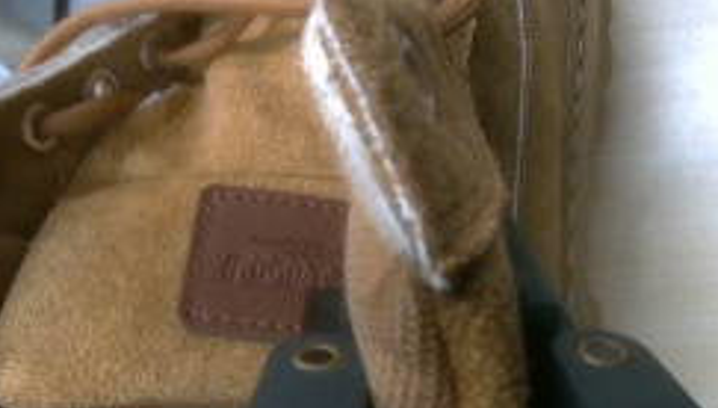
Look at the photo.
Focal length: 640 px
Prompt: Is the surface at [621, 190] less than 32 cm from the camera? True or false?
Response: True

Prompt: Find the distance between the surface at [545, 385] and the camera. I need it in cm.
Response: 7.6 cm

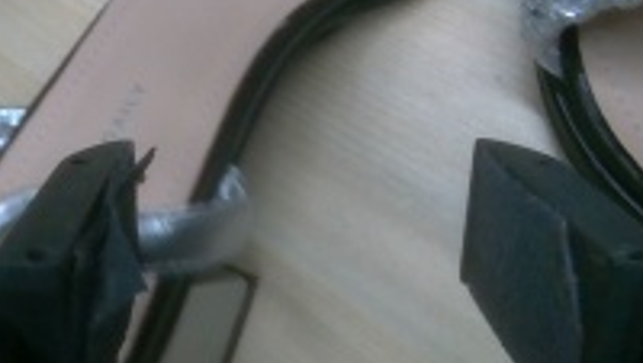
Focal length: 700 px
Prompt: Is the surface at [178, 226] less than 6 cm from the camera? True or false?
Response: False

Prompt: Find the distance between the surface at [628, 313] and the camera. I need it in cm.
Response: 7.6 cm

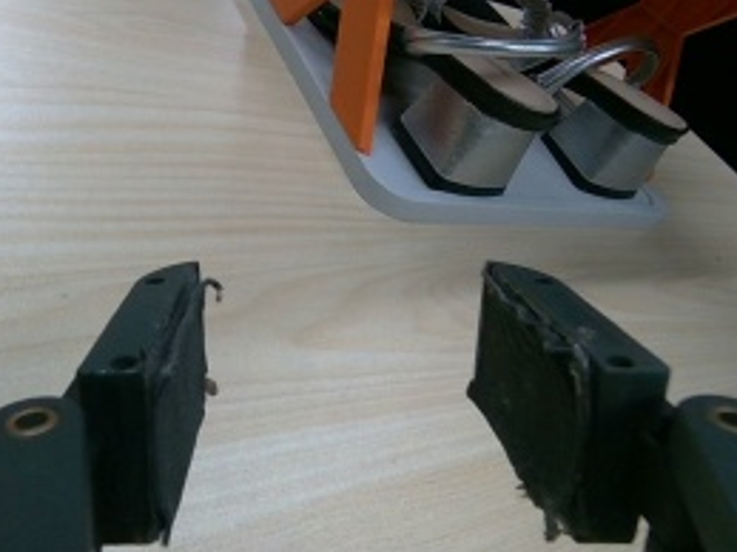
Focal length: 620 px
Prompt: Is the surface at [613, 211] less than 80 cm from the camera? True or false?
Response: True

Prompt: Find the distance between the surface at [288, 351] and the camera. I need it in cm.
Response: 20.5 cm

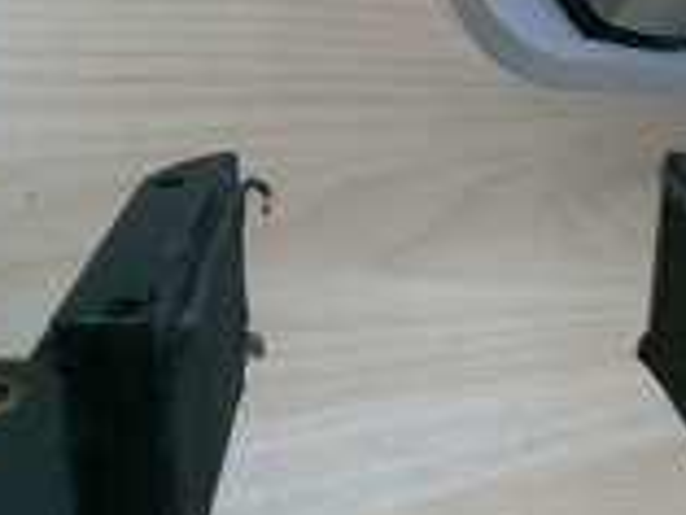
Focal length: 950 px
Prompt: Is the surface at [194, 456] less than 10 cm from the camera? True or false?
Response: True

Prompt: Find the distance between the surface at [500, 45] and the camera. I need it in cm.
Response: 27.8 cm

